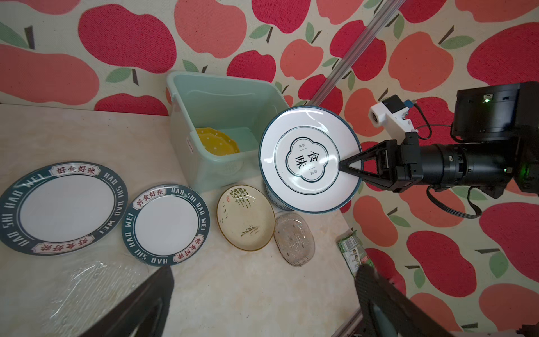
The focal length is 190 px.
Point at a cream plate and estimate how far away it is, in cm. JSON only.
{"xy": [246, 215], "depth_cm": 54.7}
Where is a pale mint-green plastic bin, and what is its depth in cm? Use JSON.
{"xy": [234, 106], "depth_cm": 62.2}
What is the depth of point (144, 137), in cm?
53.1
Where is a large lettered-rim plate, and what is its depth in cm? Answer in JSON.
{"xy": [62, 206], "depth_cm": 37.2}
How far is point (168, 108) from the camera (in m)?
0.614
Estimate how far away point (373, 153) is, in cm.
30.8
